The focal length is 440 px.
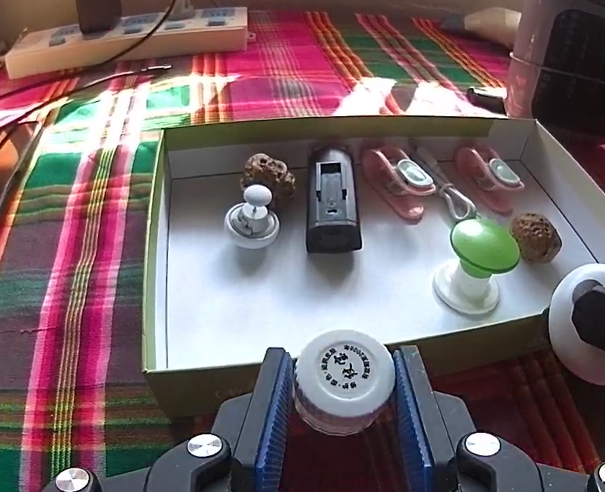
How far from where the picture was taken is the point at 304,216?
234 mm

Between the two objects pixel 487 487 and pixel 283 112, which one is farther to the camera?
pixel 283 112

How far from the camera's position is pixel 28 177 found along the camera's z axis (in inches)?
9.84

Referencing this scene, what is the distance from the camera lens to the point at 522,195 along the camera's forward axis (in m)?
0.259

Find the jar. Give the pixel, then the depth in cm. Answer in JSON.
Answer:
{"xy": [345, 381], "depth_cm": 10.9}

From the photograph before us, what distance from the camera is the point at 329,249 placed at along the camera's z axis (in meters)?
0.214

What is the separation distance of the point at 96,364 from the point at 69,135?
19.1cm

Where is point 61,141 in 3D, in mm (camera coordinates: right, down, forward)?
(-174, -74, 279)

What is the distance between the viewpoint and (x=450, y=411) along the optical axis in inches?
3.47

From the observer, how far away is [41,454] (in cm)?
13.8

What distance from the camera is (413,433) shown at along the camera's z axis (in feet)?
0.274

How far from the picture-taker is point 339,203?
21.2 centimetres

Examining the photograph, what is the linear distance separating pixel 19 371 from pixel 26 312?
31mm

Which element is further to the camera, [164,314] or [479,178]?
[479,178]

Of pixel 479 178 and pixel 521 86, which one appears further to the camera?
pixel 521 86

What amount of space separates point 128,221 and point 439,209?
0.565ft

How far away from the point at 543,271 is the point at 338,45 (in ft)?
1.039

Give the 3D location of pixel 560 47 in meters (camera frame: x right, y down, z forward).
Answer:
(0.184, -0.145, 0.259)

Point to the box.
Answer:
(158, 261)
